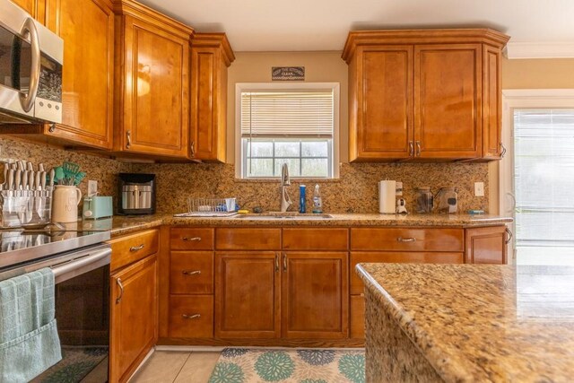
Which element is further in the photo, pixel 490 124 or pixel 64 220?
pixel 490 124

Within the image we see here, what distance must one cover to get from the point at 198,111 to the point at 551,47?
10.5 feet

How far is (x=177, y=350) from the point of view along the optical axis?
208 cm

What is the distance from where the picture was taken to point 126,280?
1609mm

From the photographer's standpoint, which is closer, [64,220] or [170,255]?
[64,220]

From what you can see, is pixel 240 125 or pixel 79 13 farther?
pixel 240 125

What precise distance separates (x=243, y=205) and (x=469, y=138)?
1981 mm

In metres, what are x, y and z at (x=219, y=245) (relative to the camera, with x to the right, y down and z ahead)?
(-0.48, 0.38, 2.05)

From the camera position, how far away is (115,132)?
2.00 m

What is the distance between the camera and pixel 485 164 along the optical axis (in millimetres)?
2691

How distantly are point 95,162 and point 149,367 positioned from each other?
5.03ft

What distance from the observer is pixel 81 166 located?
6.91 feet

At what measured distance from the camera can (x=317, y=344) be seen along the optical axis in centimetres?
206

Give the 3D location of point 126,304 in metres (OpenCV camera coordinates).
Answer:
(-0.89, 0.63, 1.62)

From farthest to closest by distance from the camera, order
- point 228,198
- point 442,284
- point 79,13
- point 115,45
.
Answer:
point 228,198 → point 115,45 → point 79,13 → point 442,284

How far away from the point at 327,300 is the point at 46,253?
1.62 metres

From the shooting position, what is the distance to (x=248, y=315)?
204 centimetres

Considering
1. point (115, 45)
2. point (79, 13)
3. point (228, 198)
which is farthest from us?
point (228, 198)

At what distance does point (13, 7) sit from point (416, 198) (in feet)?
9.38

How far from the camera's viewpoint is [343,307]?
2.04 m

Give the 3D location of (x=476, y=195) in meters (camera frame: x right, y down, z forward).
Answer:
(1.75, 0.03, 2.68)

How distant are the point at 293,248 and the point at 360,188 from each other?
0.99 metres

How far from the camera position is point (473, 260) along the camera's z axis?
2.07 metres
